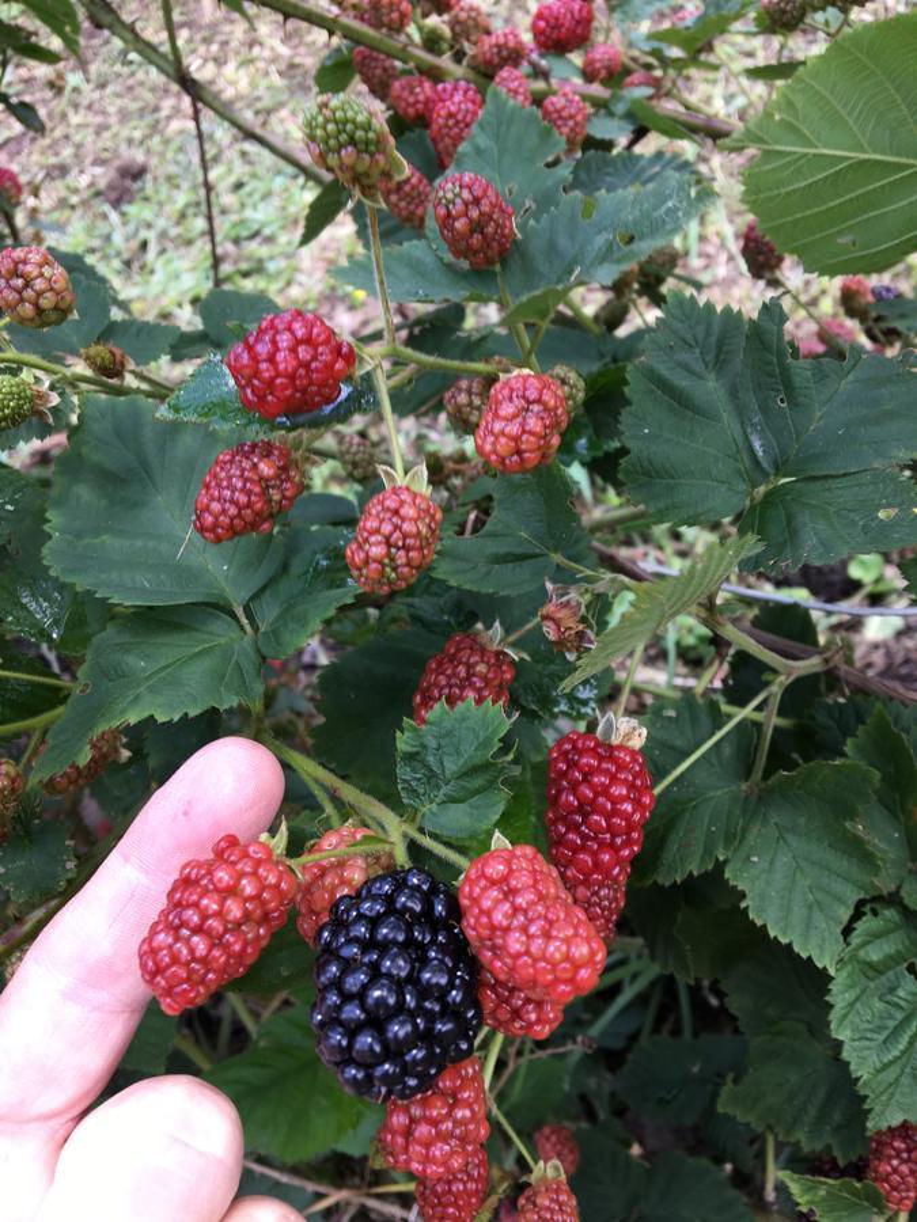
spatial distance the ripe black blackberry near (394, 986) to the berry stem near (381, 274)	11 cm
shallower of the green unripe blackberry near (352, 144) and the green leaf near (143, 513)	the green unripe blackberry
depth at the red berry on stem near (215, 922)	18 cm
depth of the red unripe blackberry near (595, 820)	20 cm
